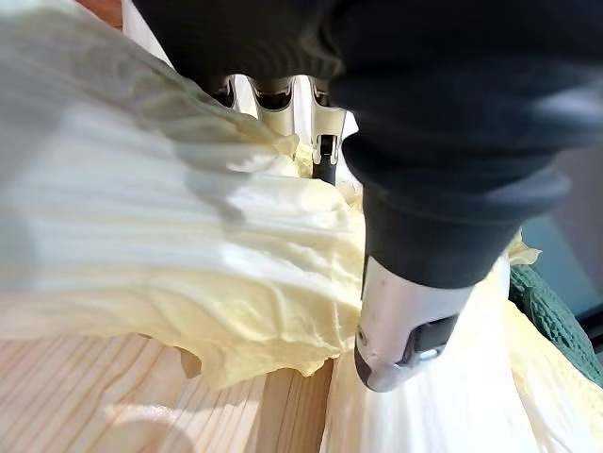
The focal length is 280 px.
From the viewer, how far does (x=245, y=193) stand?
11.0cm

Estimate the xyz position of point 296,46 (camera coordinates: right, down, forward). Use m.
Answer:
(-0.003, -0.043, 0.066)

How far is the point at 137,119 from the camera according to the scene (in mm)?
101

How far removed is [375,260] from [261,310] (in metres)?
0.059

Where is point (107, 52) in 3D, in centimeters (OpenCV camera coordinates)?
(-7.1, -6.4, 10.0)

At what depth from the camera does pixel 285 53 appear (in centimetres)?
7.0

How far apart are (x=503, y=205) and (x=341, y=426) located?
12.7cm

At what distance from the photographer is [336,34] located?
0.050 meters

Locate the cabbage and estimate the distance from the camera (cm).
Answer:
(171,245), 10.1 cm

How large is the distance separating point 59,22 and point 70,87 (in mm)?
23

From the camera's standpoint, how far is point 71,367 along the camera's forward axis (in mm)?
105

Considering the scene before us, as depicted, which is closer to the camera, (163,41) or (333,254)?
(163,41)

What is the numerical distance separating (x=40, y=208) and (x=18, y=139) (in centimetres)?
2.2

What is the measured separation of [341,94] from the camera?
54 mm

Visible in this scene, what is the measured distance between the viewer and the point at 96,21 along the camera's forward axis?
10.0 centimetres

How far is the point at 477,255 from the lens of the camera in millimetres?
62
